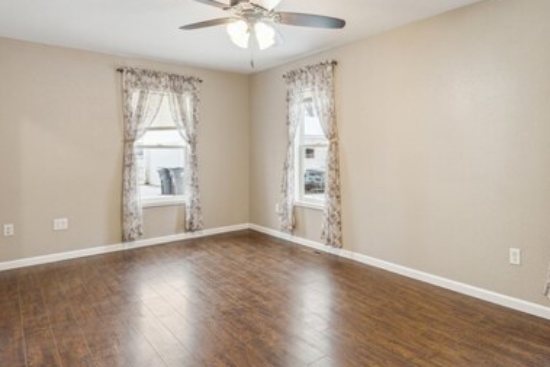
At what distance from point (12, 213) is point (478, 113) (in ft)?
16.9

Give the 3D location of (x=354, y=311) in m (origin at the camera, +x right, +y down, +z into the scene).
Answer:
(0.68, 1.05, 3.20)

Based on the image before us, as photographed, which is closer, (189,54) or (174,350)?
(174,350)

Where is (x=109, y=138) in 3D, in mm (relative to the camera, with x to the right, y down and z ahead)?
(-2086, -609, 5505)

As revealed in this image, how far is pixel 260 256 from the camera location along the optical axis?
5049 mm

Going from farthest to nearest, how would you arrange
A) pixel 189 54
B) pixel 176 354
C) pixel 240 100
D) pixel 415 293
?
pixel 240 100 → pixel 189 54 → pixel 415 293 → pixel 176 354

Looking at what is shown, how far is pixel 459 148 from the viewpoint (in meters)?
3.34

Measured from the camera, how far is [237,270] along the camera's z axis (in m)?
4.50

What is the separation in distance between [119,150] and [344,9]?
3588 millimetres

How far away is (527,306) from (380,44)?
2977 mm

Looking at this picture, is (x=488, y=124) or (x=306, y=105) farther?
(x=306, y=105)

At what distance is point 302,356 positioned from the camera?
258cm

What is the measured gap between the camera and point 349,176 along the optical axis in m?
4.67

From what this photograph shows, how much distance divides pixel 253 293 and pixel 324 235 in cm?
151

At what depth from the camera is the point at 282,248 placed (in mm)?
5357

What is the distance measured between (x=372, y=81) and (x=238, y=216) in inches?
134

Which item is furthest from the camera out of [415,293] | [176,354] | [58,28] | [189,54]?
[189,54]

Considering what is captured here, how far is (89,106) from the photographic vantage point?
5.36 m

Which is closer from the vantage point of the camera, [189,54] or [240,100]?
[189,54]

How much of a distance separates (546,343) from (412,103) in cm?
239

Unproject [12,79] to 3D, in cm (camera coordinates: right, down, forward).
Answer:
(-291, -121, 495)

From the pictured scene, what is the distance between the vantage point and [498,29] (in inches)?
115

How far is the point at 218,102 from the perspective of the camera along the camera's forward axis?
6.31 m
